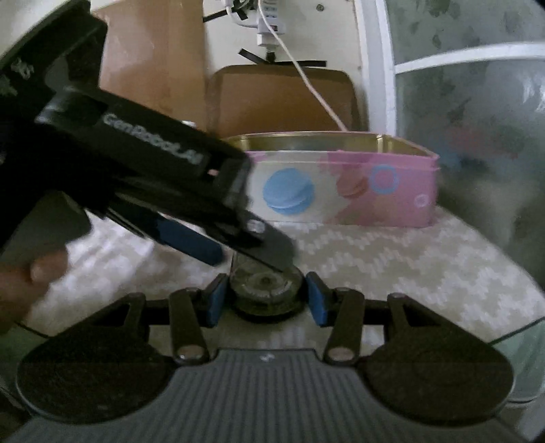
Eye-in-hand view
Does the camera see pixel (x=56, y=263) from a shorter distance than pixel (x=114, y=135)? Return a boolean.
False
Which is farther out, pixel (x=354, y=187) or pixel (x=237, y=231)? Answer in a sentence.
Pixel (x=354, y=187) sits farther back.
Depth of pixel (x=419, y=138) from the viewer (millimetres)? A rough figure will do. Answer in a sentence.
Its depth is about 465 mm.
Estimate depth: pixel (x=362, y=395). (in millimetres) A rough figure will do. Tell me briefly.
Around 41 mm.
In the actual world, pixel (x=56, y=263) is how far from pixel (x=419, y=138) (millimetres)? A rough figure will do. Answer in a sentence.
It's about 610 mm.
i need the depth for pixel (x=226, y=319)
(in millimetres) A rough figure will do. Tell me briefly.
132 mm, roughly.
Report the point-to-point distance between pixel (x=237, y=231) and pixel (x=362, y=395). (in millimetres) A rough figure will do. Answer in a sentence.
That's roughly 64 mm.
